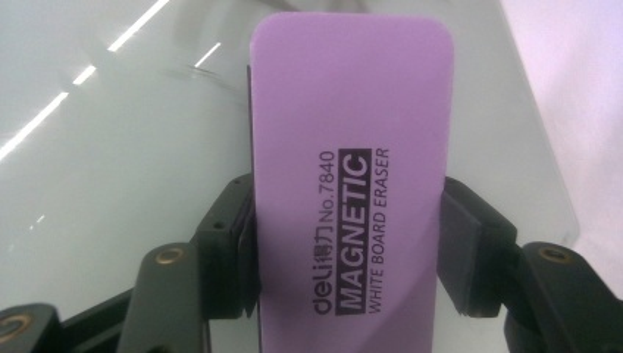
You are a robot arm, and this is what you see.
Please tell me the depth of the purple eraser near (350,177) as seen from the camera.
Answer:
around 8.3 cm
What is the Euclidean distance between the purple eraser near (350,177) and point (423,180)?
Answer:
around 2.0 cm
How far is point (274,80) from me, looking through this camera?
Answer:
around 7.9 cm
